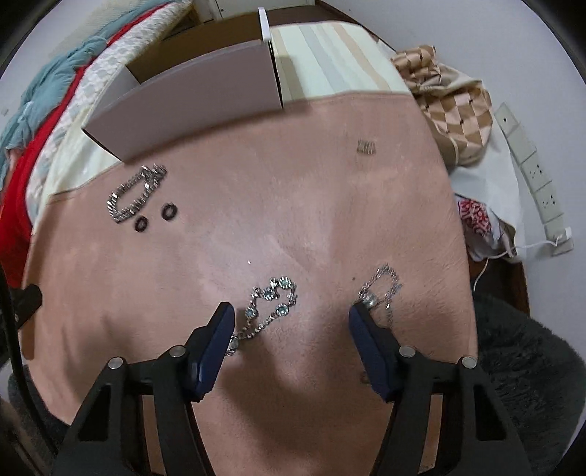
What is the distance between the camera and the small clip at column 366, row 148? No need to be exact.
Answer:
approx. 0.15 m
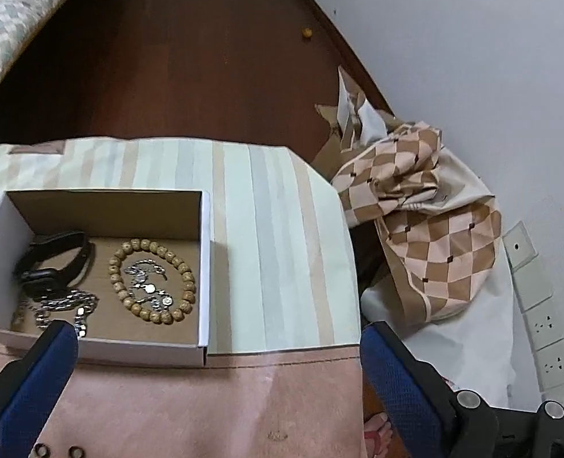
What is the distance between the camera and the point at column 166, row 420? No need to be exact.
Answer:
approx. 0.22 m
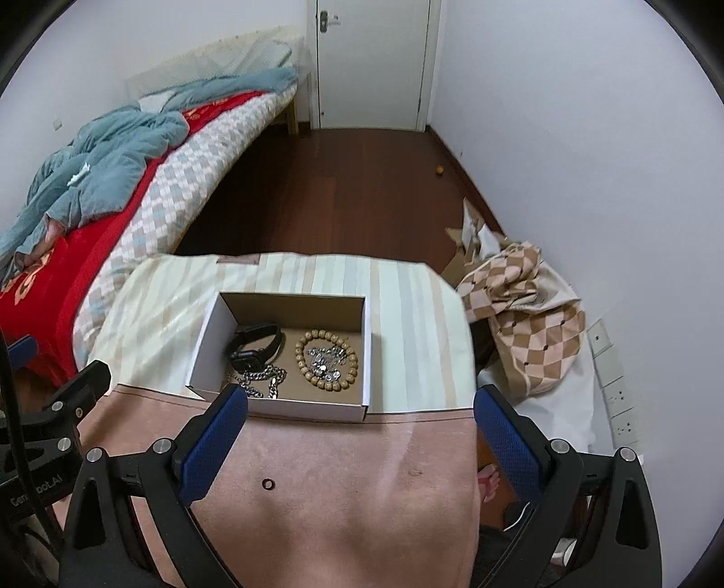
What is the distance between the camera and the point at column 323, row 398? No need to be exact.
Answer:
approx. 0.30 m
